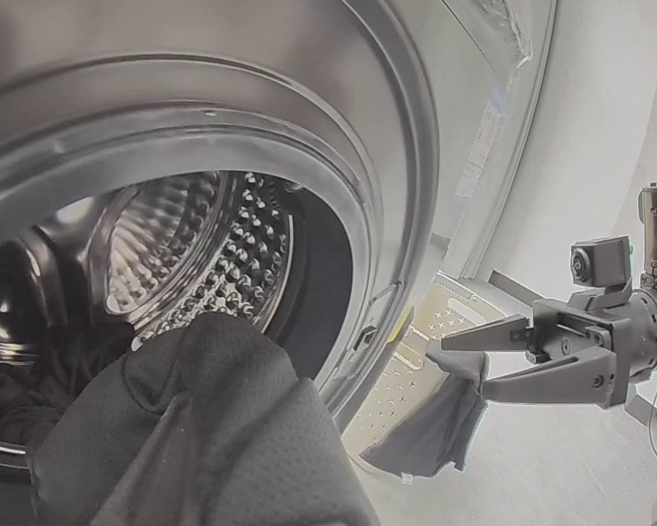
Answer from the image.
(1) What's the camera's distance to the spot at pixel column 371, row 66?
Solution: approximately 15.9 centimetres
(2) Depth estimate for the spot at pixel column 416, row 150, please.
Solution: approximately 22.8 centimetres
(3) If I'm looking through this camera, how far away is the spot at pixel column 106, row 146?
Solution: approximately 8.4 centimetres
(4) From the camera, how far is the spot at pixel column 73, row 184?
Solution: approximately 8.2 centimetres
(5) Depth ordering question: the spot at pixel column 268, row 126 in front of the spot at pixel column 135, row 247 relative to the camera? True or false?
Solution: true
